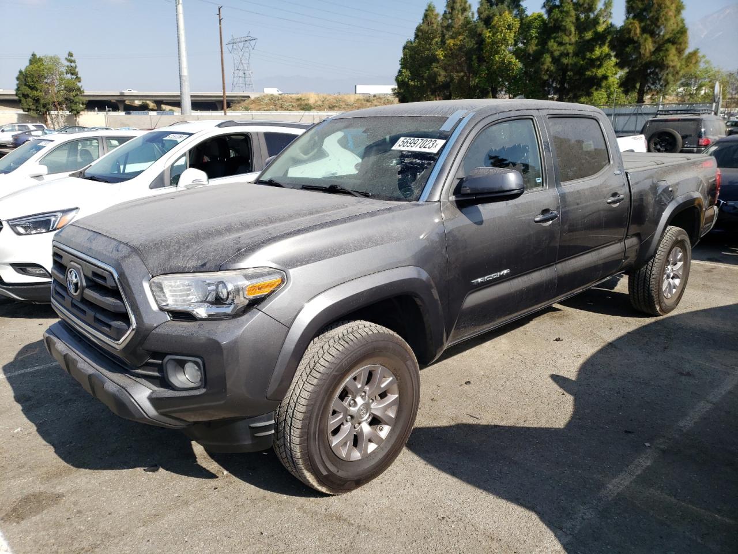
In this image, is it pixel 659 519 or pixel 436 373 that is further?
pixel 436 373

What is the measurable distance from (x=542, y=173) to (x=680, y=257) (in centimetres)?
240

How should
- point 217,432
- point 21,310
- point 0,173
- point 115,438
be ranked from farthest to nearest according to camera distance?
point 0,173
point 21,310
point 115,438
point 217,432

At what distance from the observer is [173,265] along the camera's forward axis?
8.70 ft

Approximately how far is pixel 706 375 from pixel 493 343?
1.56 meters

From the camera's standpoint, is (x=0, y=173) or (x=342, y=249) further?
(x=0, y=173)

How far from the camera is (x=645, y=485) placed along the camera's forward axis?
3086 millimetres

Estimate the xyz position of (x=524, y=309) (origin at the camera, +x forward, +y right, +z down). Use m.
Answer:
(4.03, 1.04, 0.22)

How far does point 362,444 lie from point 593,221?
8.14ft

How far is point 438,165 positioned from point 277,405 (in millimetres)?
1622

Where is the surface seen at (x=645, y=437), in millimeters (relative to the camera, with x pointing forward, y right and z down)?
(3561, 1627, 945)

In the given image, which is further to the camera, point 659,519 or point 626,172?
point 626,172

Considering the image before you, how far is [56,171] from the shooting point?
8.80 metres

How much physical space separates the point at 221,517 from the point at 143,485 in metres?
0.54

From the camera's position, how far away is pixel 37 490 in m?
3.04

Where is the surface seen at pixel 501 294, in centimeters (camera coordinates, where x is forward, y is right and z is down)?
(373, 82, 10)

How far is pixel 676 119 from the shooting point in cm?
1605

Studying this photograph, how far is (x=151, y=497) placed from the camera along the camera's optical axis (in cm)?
300

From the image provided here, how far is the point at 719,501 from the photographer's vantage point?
2955 millimetres

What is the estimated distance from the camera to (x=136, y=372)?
267cm

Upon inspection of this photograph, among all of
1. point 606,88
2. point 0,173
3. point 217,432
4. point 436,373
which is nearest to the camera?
point 217,432

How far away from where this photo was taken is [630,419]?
378 cm

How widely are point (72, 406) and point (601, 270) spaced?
3872 mm
